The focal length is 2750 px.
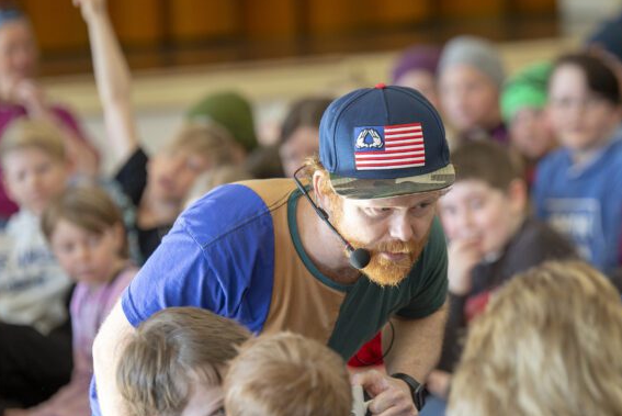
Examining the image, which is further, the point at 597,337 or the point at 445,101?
the point at 445,101

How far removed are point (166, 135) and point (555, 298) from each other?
1176 centimetres

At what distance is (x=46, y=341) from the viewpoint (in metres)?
7.80

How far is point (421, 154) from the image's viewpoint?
4.71 m

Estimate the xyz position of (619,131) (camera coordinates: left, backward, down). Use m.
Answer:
(-1.13, -10.07, -0.28)

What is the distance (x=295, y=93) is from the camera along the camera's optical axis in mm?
15661

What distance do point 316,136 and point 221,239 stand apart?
3645 mm

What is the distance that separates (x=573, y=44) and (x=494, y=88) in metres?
4.78

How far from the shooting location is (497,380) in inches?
150

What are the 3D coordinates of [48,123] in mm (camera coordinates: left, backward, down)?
(965, -10174, -311)

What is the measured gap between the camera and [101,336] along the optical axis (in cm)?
506

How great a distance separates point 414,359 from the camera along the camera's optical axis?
557cm

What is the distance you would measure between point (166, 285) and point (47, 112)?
21.2ft

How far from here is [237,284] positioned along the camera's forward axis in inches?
194

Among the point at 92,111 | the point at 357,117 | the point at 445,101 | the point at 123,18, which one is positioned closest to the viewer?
the point at 357,117

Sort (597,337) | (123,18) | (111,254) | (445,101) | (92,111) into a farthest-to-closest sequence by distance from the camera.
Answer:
(123,18) > (92,111) > (445,101) > (111,254) > (597,337)

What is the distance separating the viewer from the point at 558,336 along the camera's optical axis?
3802mm

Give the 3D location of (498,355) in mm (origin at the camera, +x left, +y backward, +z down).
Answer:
(-263, -3843, 206)

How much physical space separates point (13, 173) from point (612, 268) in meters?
2.11

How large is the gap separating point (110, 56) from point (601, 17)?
9590mm

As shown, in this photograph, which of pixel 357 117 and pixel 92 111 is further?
pixel 92 111

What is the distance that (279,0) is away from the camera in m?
19.3

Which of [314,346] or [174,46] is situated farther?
[174,46]
